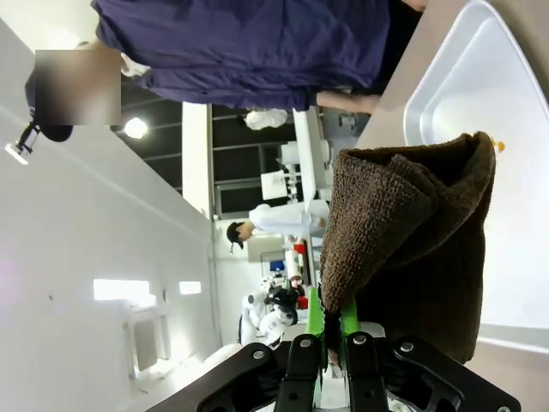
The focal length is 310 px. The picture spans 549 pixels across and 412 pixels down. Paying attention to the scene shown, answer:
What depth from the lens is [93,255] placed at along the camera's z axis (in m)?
2.316

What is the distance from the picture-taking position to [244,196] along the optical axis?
274.26 inches

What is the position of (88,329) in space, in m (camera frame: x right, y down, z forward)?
(-1.418, 0.890, 2.060)

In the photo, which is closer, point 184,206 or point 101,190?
point 101,190

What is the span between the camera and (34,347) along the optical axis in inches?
55.99

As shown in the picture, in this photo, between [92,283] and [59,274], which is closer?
[59,274]

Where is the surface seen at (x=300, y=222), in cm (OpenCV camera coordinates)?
(25.6, 6.0, 258.4)

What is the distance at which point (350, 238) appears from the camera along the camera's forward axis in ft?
0.389

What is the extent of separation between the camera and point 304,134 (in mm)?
2117

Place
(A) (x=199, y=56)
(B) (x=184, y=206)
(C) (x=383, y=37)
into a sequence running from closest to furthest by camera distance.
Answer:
(C) (x=383, y=37) → (A) (x=199, y=56) → (B) (x=184, y=206)

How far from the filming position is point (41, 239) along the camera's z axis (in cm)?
169.7

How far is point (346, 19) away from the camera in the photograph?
52.2 cm

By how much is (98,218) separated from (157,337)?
1585mm

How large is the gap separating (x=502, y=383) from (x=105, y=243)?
9.420 ft

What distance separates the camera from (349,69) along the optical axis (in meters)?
0.622

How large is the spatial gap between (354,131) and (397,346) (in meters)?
2.476

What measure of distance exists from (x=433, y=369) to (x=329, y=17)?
24.68 inches

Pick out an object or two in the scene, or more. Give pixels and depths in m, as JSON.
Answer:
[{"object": "brown cloth", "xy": [403, 223], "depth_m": 0.107}]
